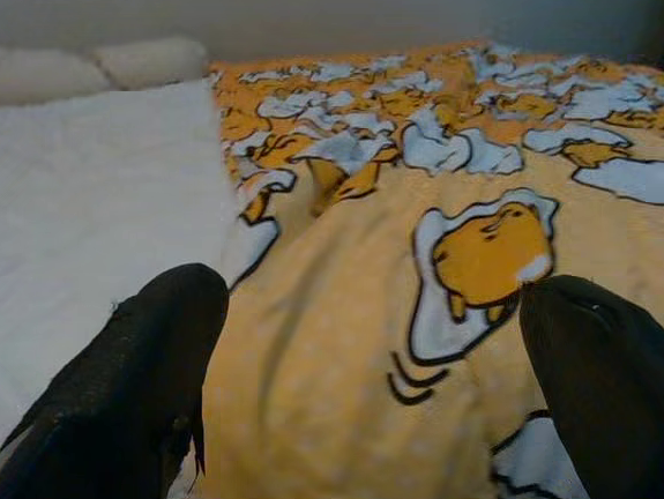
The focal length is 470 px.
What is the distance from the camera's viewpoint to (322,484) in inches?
12.63

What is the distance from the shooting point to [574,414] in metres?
0.079

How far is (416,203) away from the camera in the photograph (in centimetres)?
49.6

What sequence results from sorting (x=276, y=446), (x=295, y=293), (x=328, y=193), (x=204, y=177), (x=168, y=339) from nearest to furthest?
(x=168, y=339)
(x=276, y=446)
(x=295, y=293)
(x=328, y=193)
(x=204, y=177)

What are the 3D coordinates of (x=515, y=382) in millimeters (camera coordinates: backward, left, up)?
(-352, -139, -102)

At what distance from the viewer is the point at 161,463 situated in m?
0.067

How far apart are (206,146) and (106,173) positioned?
6.43 inches

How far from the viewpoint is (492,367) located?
353 mm

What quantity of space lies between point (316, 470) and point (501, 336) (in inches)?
6.76

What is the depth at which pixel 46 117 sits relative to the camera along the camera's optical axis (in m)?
1.053

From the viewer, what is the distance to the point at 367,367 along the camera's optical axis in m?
0.348

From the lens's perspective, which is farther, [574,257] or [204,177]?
[204,177]

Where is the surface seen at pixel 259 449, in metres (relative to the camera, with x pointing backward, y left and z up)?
(-0.320, 0.050, -0.139)

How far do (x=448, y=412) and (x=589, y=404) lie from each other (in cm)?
28.4

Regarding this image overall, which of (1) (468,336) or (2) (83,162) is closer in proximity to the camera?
(1) (468,336)

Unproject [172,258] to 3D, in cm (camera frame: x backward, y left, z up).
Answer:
(-50.4, 17.2, -1.0)

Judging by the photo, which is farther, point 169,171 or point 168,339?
point 169,171

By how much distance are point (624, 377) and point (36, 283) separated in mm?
541

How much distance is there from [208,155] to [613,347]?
2.454 feet

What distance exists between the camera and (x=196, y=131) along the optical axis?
866 mm

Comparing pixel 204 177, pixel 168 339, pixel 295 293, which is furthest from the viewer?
pixel 204 177

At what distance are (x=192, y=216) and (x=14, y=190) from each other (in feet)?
1.079

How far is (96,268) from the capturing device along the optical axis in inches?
19.56
